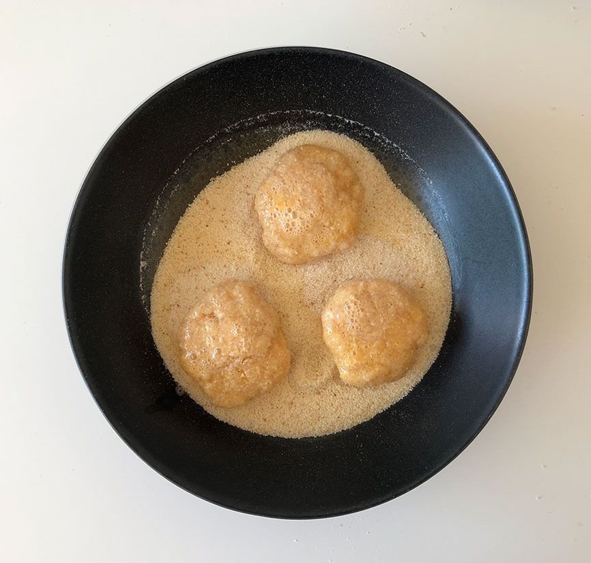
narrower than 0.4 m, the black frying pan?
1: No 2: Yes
2
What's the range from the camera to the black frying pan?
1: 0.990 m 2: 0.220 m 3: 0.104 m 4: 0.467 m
4
